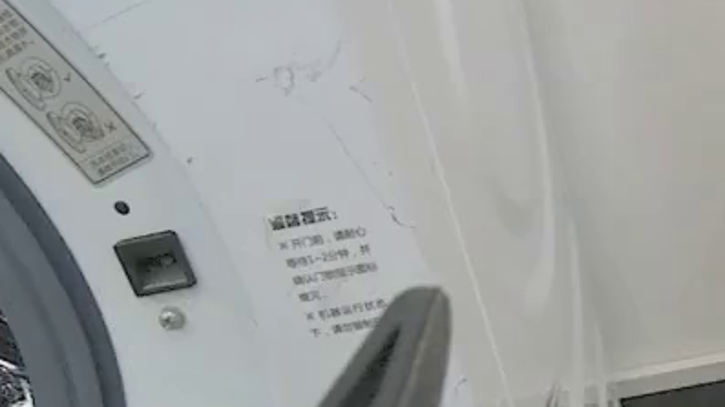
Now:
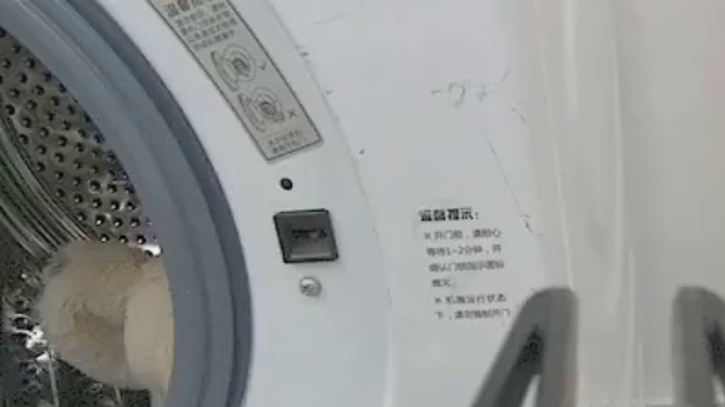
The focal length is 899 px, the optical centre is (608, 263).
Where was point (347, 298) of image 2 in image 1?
[214, 326]
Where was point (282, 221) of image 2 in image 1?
[124, 250]
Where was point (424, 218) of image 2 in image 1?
[276, 225]
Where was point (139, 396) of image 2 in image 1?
out of view
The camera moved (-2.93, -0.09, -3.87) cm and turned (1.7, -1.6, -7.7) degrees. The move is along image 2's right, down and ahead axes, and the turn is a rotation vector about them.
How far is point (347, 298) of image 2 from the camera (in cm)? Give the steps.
Match in image 1: (214, 326)
Lens distortion: small
Without the rotation = (214, 326) rotated by (-1.7, 1.6, 7.7) degrees = (236, 301)
Shift in x = 236 - 347 = -111 px
Pixels from centre = 236 - 608 = -372 px
Depth = (focal length * move right - pixels from centre * move ahead) / shift = (899 * (-2.93) - (-372) * (-3.87)) / (-111) = (-2634.07 - 1439.64) / (-111) = -4073.71 / (-111) = 36.7 cm
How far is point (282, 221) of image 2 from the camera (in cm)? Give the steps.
Match in image 1: (124, 250)
Lens distortion: small
Without the rotation = (124, 250) rotated by (-1.7, 1.6, 7.7) degrees = (161, 215)
Shift in x = 161 - 282 = -121 px
Pixels from centre = 161 - 608 = -447 px
Depth = (focal length * move right - pixels from centre * move ahead) / shift = (899 * (-2.93) - (-447) * (-3.87)) / (-121) = (-2634.07 - 1729.89) / (-121) = -4363.96 / (-121) = 36.1 cm
